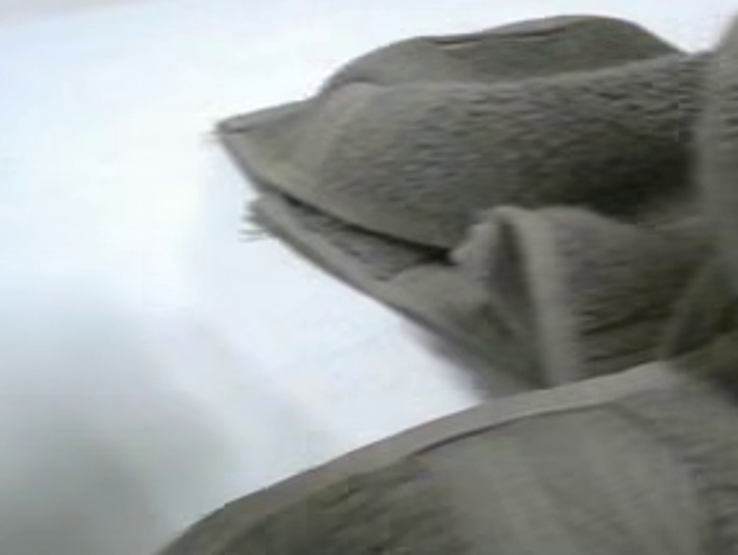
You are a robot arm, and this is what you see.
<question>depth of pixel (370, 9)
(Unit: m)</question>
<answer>0.610 m from the camera.</answer>
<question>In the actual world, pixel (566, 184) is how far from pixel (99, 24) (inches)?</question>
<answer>That's roughly 14.1 in.</answer>
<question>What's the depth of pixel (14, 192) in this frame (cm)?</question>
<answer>Around 40.0 cm.</answer>
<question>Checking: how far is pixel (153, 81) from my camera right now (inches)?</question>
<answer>Close to 19.8 in.</answer>
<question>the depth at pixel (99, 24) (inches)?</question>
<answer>Looks like 23.0 in.</answer>
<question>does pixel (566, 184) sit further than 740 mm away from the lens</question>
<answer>no</answer>
